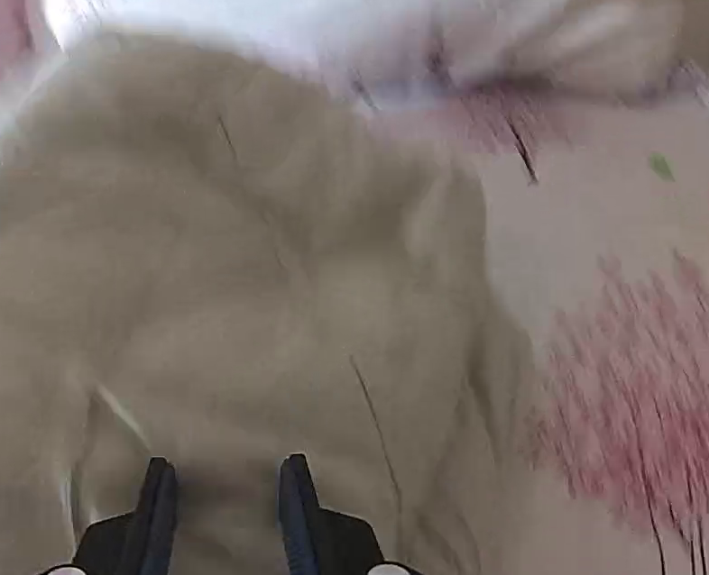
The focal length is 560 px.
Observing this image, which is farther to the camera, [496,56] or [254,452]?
[496,56]

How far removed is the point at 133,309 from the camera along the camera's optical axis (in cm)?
12.1

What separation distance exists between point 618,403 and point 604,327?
44mm

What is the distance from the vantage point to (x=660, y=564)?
189 mm

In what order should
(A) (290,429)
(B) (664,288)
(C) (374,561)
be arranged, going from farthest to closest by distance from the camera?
(B) (664,288) → (A) (290,429) → (C) (374,561)

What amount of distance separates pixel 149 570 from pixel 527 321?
0.786 feet

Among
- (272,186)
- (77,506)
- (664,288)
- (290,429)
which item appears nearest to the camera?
(77,506)

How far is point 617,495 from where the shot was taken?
0.21 m

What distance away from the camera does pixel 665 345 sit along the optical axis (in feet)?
0.86

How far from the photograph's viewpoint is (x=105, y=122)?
132 millimetres

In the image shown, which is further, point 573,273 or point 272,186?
point 573,273

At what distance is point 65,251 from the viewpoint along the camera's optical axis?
0.12 metres

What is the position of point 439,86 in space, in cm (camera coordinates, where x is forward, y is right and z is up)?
(40.3, 7.0, 15.2)

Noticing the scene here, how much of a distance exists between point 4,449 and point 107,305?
4.1 centimetres

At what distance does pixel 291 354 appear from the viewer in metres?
0.13

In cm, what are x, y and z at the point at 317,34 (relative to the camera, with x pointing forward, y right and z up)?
(36.5, -1.9, 17.8)

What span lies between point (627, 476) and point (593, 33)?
1.023ft

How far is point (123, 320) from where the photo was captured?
0.391 feet

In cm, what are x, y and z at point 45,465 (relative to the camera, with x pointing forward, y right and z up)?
(10.2, -6.6, -3.8)

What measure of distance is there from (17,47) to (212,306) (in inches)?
18.63

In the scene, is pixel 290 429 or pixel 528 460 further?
pixel 528 460

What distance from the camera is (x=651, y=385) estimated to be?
247 mm
